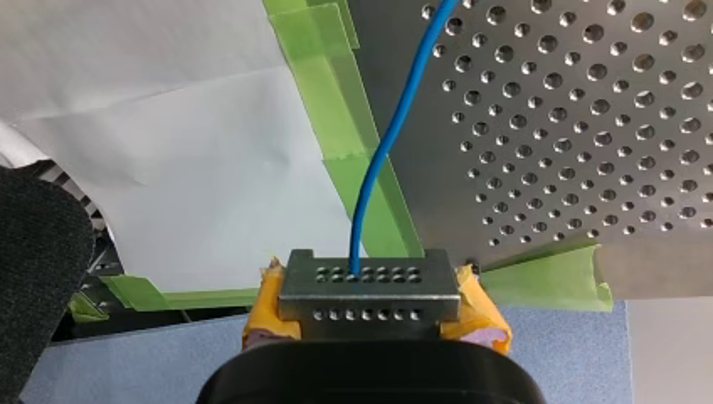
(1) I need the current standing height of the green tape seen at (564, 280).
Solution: 1.7 cm.
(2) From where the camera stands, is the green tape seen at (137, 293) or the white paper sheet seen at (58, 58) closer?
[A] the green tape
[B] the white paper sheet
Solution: [B] the white paper sheet
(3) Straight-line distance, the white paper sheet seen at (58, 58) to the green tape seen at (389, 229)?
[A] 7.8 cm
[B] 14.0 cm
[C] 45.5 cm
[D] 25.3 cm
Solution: [D] 25.3 cm
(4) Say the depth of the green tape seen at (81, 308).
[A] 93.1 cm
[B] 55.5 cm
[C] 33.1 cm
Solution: [B] 55.5 cm
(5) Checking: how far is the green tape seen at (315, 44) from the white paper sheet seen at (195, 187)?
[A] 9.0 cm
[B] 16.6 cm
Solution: [B] 16.6 cm
